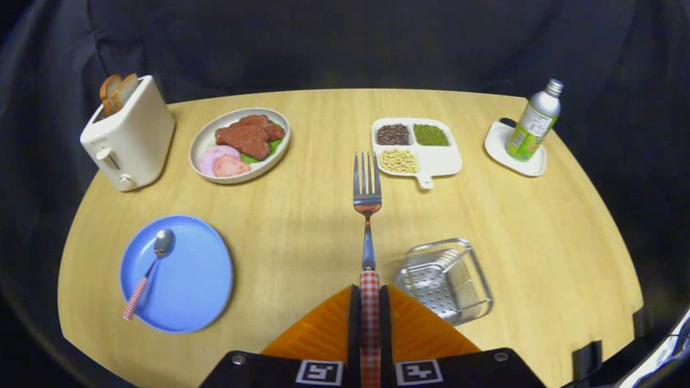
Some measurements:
Operator: I need to know which of the spoon near (149, 271) and the small white dish near (501, 146) is farther from the camera. Reply in plain English.
Robot: It would be the small white dish.
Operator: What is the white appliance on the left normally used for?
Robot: It is normally used for toasting slices of bread.
Operator: Report the depth value at the green-labelled bottle near (534, 120). Reply in plain English.
Robot: Roughly 36.7 centimetres.
Operator: Seen from the camera, which is farther off, the blue plate near (195, 283) or the white divided tray near (443, 160)? Reply in plain English.
Robot: The white divided tray.
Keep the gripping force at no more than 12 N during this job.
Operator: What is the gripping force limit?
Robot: The gripping force limit is 12 N.
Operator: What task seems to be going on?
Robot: The gripper seems to be moving a fork over the table, perhaps to set it down somewhere.
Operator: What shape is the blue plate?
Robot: Round, like a circle.
